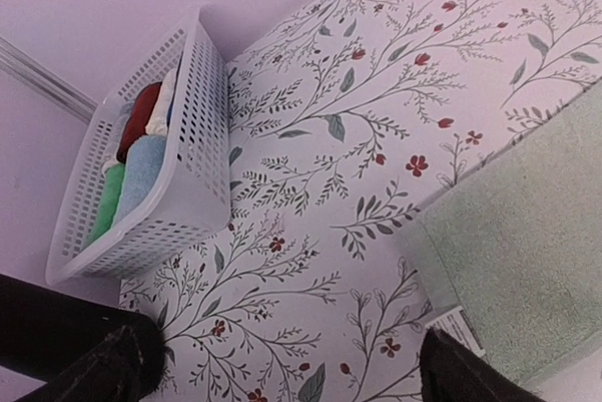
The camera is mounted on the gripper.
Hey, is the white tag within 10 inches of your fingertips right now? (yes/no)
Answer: Yes
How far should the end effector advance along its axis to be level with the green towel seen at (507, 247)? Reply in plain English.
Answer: 2.7 inches along the approach axis.
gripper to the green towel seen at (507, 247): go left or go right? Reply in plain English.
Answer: Should be right.
